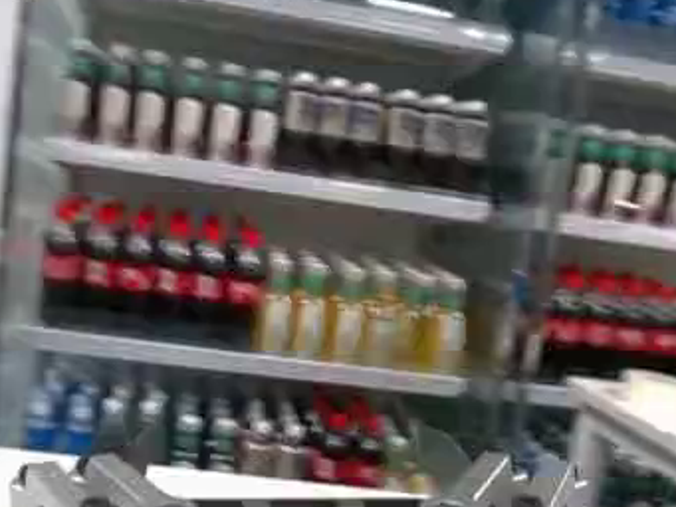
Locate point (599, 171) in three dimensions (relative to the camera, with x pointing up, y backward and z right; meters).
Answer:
(0.171, -1.463, 0.542)

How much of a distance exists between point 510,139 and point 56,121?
34.80 inches

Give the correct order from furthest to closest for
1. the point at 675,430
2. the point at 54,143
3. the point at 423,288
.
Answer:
the point at 423,288, the point at 54,143, the point at 675,430

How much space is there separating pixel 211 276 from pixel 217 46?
578 millimetres

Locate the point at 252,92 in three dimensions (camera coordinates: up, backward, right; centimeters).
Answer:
(31.9, -129.7, -17.2)

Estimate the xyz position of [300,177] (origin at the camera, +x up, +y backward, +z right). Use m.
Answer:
(0.147, -1.279, -0.077)

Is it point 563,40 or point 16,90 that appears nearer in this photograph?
point 16,90

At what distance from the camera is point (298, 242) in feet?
5.268

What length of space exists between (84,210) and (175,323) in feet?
0.972

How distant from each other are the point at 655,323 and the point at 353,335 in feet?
2.188

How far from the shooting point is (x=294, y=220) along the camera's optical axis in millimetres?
1599

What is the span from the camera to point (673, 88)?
1.514 metres

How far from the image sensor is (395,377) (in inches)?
51.94

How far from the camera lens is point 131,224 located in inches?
49.63

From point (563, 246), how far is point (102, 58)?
114.1 centimetres

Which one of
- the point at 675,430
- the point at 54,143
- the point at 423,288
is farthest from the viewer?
the point at 423,288

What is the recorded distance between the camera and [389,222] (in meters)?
1.673

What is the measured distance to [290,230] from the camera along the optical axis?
1.598m

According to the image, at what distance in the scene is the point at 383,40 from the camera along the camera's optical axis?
1417mm

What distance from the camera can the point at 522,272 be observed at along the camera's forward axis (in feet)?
4.142

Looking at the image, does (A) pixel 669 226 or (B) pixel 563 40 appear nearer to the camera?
(B) pixel 563 40

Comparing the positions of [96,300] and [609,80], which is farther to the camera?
[609,80]

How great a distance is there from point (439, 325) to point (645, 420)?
1.409ft
